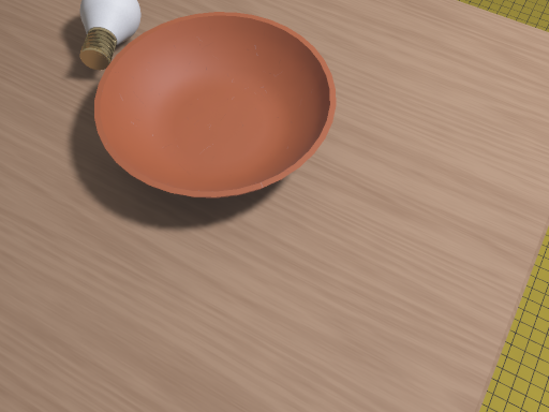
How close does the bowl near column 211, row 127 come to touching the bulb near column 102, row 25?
About 1.3 centimeters.

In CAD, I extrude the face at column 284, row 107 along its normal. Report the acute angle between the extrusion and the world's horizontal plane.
About 65 degrees.

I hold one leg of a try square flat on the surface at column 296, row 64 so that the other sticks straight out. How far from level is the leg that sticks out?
About 39 degrees.

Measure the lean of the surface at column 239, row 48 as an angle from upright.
About 46 degrees.

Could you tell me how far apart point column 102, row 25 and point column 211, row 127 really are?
About 8.5 centimeters.

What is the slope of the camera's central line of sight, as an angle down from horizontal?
About 59 degrees.

